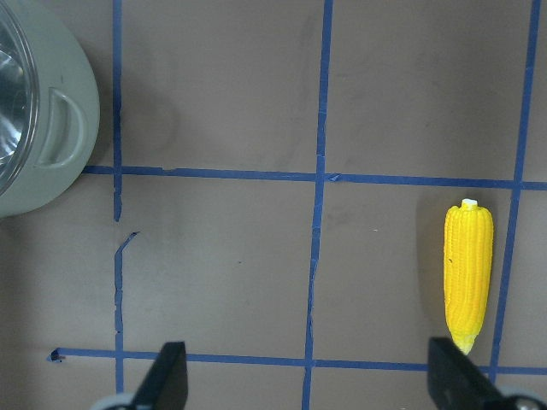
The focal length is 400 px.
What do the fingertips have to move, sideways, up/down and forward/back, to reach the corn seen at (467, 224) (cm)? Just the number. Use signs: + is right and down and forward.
[+19.7, -0.9, +27.9]
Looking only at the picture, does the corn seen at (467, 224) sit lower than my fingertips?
No.
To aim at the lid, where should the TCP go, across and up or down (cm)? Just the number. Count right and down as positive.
[-29.7, -13.0]
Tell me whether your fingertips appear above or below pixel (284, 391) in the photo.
Above.
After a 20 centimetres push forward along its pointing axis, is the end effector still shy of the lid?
Yes.
